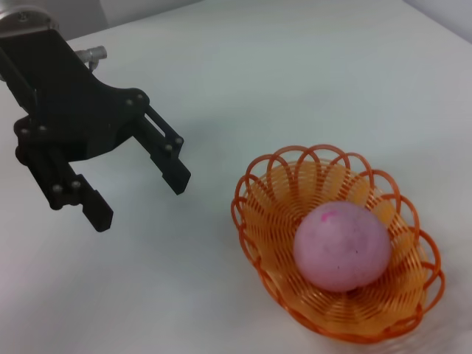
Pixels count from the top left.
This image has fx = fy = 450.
Could you work out the distance between the peach at (341, 245) and the basket at (265, 207)? Measure in mm. No need to be exact. Return JSON. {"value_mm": 95}
What is the distance between the camera and the basket? Measure in mm. No need to be exact. Return JSON. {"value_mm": 378}
How far does the peach lie from the point of view of this shot? Measure in mm. No need to be exact. Return JSON. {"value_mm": 298}
How much is the width of the peach? Measure in mm. No need to be exact. Return JSON. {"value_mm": 64}
